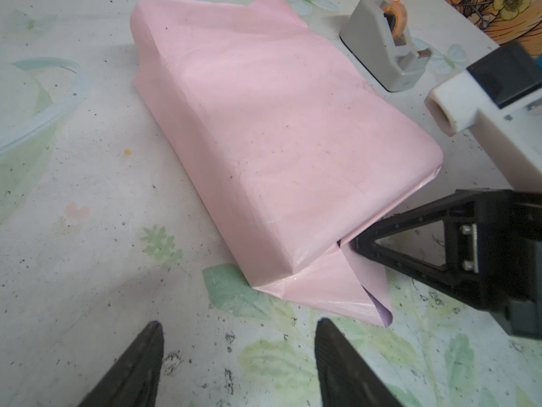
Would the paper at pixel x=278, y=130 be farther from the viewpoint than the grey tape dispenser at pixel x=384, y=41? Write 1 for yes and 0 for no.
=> 0
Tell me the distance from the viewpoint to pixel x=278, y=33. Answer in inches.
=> Roughly 7.6 in from the viewpoint.
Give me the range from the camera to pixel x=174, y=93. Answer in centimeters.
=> The depth is 14.8 cm.
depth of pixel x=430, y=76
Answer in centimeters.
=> Pixel x=430, y=76 sits about 38.9 cm away.
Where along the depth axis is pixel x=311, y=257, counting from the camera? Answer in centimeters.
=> Estimated at 12.2 cm.
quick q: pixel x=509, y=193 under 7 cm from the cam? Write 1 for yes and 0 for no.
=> 0
